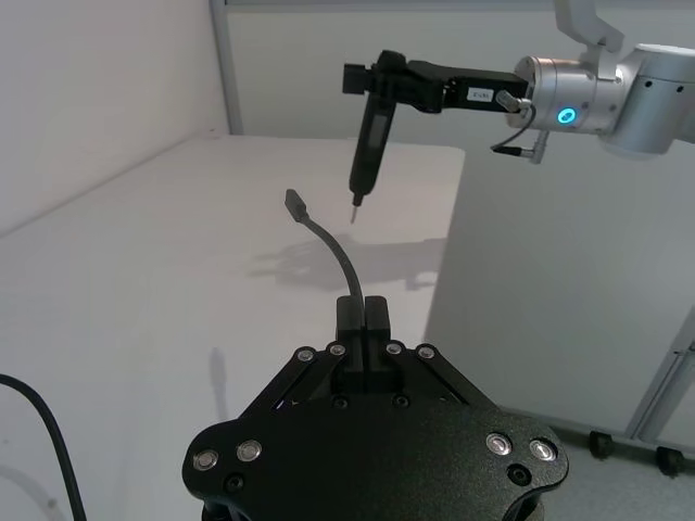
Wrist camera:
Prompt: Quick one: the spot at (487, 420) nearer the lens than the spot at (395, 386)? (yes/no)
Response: Yes.

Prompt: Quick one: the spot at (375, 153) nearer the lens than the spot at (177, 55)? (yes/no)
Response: Yes.

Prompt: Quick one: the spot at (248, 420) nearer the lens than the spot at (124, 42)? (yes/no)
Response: Yes.

